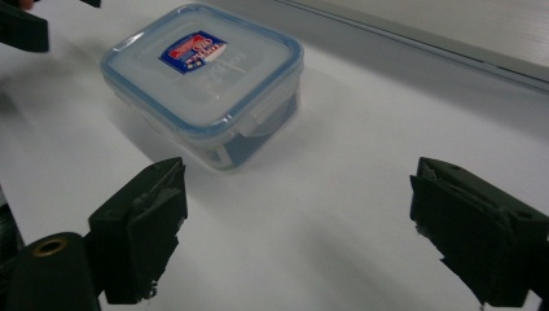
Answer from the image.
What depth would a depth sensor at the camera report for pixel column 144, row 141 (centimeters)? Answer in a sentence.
Pixel column 144, row 141 lies at roughly 21.3 centimeters from the camera.

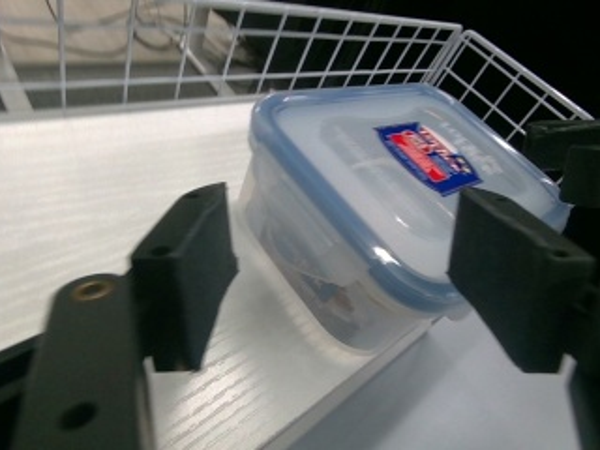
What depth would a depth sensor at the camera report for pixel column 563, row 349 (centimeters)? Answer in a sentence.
Pixel column 563, row 349 lies at roughly 8.1 centimeters from the camera.

